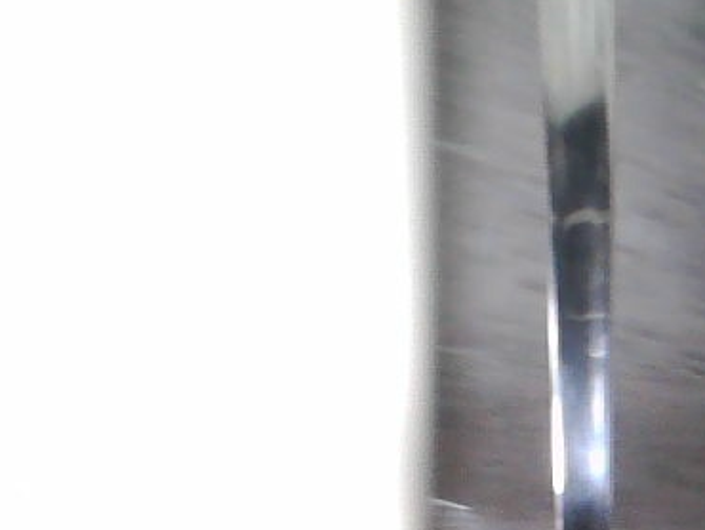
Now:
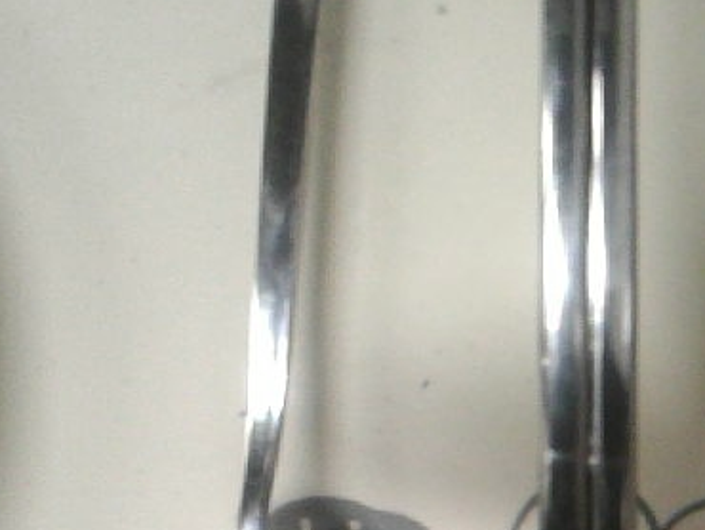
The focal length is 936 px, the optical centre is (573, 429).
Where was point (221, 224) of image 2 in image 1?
out of view
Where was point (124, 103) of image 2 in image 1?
out of view
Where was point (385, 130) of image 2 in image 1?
out of view
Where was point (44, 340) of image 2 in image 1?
out of view
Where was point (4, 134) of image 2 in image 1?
out of view
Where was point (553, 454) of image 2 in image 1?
moved
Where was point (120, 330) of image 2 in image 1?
out of view
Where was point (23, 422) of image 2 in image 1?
out of view
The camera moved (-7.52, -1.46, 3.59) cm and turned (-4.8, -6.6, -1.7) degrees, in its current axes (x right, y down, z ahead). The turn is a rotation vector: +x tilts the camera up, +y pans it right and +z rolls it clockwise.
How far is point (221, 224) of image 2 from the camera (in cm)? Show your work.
Same point in image 1: out of view, so can't triangulate
Estimated depth ≈ 15.0 cm
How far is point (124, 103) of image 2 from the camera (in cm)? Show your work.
Same point in image 1: out of view, so can't triangulate
Estimated depth ≈ 14.8 cm
